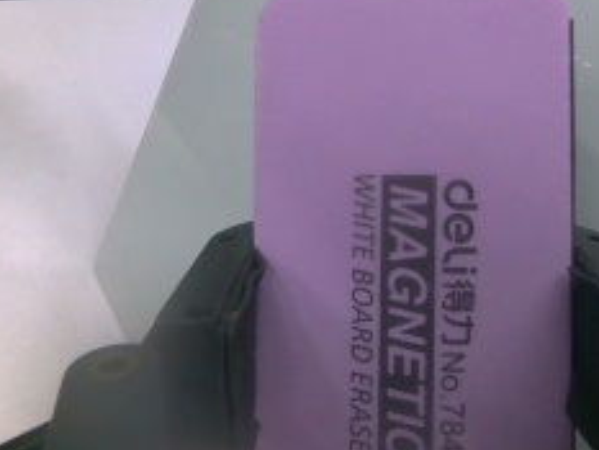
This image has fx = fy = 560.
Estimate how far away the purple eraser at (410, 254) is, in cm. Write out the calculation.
Real size ~ 4.7 cm
Edge pixels: (266, 254), (569, 254)
Size in the image = 569 - 266 = 303 px
Depth = focal length * real size / size in the image = 560 * 4.7 / 303 = 8.7 cm
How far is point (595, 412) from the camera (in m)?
0.079
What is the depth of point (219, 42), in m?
0.200
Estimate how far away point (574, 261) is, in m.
0.087
